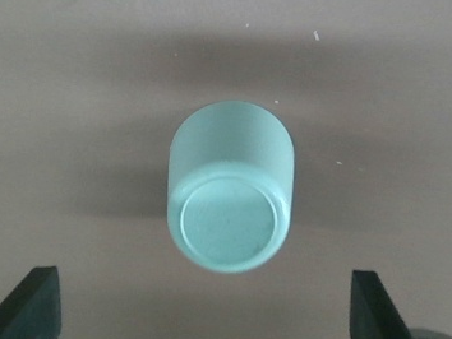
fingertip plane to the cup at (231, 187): 5.6 cm
